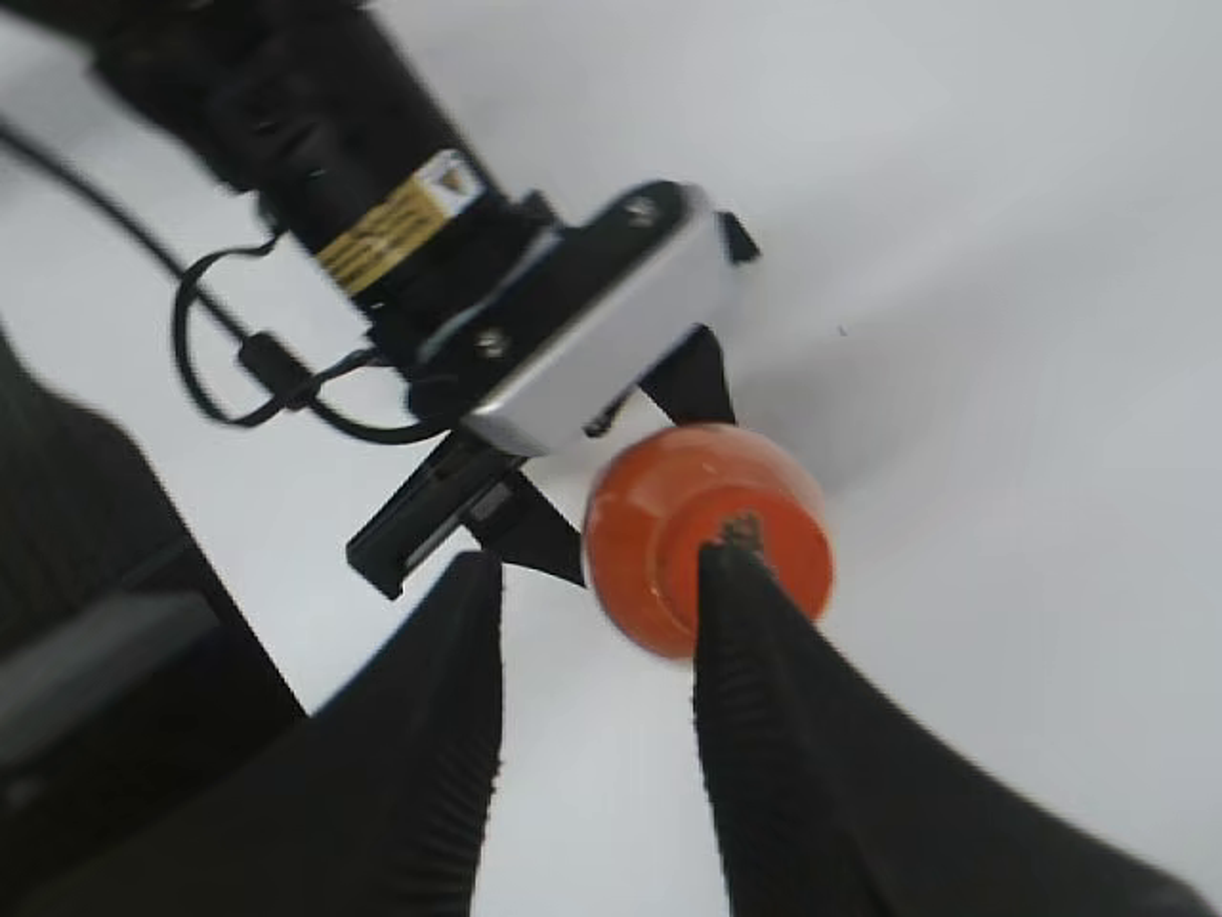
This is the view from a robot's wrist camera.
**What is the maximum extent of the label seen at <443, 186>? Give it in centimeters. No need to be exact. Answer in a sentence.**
The object referred to as the label seen at <443, 186> is roughly 5 cm long.

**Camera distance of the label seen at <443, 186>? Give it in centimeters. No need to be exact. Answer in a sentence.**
In this image, the depth of the label seen at <443, 186> is roughly 26 cm.

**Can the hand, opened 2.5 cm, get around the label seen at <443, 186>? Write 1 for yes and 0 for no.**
1

